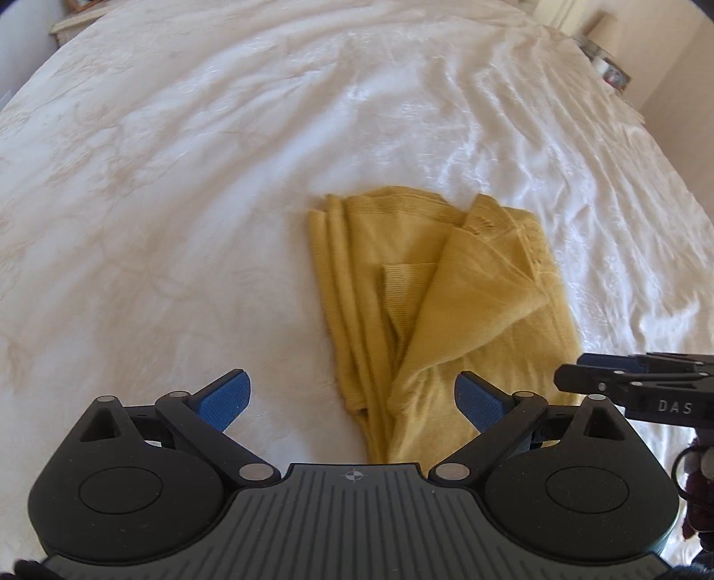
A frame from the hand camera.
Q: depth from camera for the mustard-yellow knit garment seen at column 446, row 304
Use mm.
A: 216 millimetres or so.
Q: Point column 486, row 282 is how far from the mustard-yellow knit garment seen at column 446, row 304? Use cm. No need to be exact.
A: Around 4 centimetres, point to point.
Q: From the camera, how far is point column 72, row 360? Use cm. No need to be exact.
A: Roughly 16 centimetres from the viewpoint.
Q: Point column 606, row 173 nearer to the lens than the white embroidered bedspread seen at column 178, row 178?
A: No.
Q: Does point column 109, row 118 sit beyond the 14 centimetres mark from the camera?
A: Yes.
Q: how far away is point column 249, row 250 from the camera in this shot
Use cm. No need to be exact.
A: 22 centimetres from the camera.
